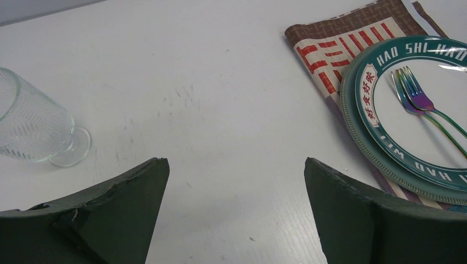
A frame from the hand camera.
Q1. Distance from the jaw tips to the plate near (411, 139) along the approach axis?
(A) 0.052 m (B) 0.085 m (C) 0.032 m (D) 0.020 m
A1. (B) 0.085 m

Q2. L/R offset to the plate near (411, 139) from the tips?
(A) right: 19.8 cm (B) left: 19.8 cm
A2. (A) right: 19.8 cm

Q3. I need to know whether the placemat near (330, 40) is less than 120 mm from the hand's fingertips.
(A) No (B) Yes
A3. (A) No

